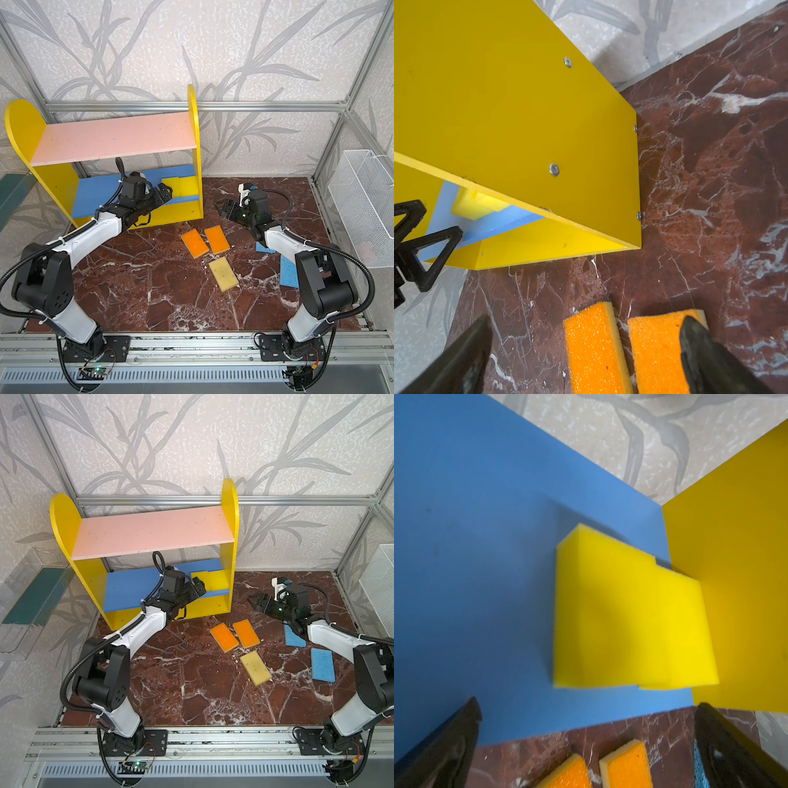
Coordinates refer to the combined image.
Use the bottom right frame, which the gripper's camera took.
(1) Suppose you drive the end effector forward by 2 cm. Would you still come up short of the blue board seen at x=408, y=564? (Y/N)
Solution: Y
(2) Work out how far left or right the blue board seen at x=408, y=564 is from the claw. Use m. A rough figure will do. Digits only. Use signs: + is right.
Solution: -0.08
